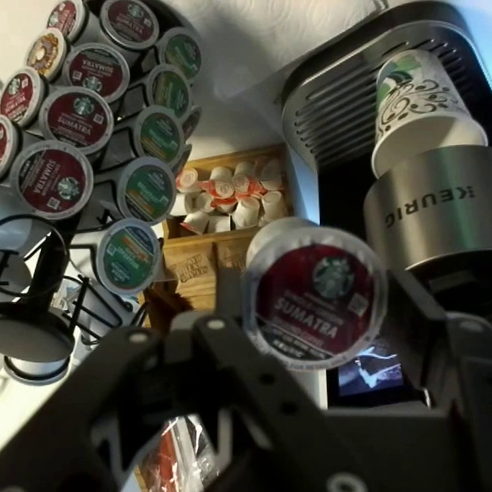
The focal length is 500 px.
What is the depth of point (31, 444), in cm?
8.5
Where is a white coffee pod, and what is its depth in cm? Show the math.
Position in the image: (318, 300)
Opposite edges: (243, 282), (385, 316)
Size in the image = sqrt((385 - 243)^2 + (316 - 282)^2) = 146 px
Real size: about 4.5 cm
Depth = focal length * real size / size in the image = 500 * 4.5 / 146 = 15.4 cm
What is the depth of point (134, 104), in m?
0.40
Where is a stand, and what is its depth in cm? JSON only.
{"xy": [24, 332], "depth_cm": 31.5}
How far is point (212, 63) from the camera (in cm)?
52.4
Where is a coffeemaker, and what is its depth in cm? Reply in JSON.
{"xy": [460, 206], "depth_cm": 30.5}
